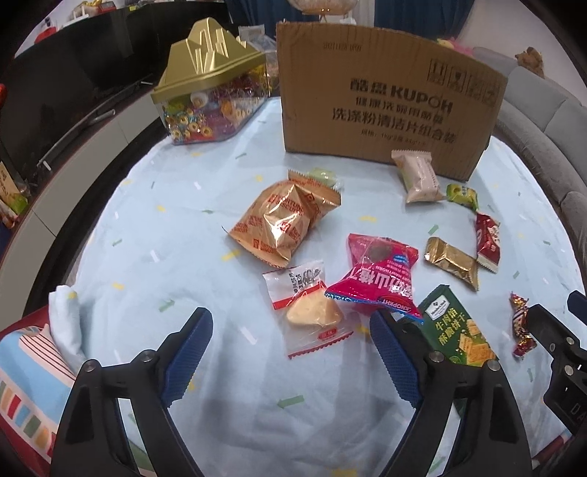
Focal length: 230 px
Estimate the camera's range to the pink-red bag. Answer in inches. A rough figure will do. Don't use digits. Five inches.
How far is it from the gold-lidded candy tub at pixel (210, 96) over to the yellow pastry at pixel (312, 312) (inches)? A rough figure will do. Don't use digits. Eleven inches.
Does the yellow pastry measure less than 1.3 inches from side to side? Yes.
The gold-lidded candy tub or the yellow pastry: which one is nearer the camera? The yellow pastry.
